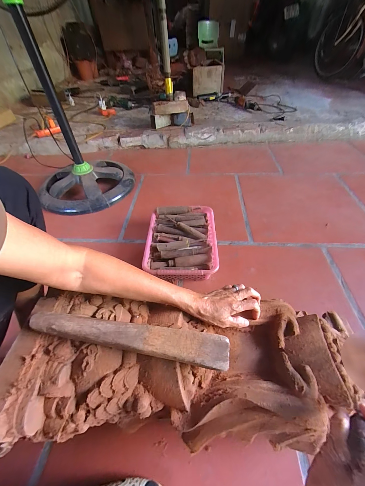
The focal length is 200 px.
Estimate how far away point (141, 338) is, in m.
0.326
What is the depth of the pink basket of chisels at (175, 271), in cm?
72.2
